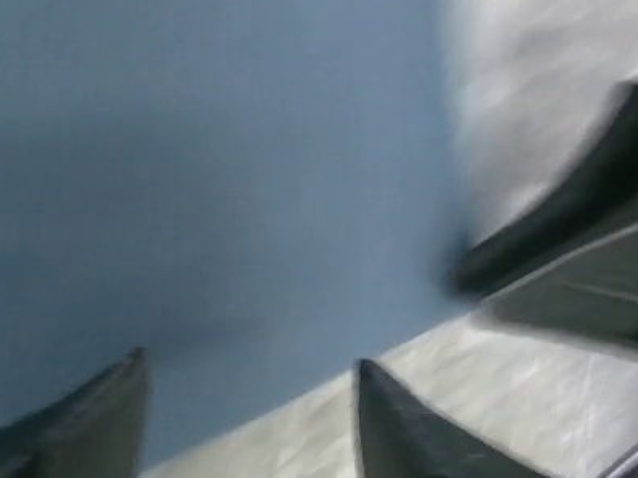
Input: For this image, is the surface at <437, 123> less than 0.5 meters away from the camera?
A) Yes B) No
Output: A
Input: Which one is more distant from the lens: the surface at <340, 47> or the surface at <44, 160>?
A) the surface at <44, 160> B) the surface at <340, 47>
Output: B
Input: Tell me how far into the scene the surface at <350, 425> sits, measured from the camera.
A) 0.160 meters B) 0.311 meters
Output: B
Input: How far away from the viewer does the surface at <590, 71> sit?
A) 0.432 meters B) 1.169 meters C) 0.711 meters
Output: A
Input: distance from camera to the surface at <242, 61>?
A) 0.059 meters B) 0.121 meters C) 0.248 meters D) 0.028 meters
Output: C
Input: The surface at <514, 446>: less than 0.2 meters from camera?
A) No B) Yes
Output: A
